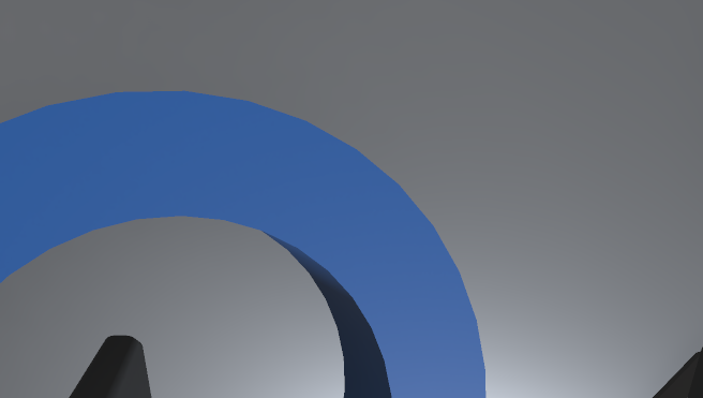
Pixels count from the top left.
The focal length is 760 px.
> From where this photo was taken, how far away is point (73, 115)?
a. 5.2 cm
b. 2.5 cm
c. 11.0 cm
c. 11.0 cm
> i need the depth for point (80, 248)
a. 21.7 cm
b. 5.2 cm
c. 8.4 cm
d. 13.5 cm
d. 13.5 cm
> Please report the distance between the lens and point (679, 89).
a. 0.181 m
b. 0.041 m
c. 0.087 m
a. 0.181 m
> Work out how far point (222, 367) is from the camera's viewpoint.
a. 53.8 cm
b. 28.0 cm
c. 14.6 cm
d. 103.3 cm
c. 14.6 cm
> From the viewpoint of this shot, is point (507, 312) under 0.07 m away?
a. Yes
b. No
b. No
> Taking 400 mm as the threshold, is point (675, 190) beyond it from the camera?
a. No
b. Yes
a. No
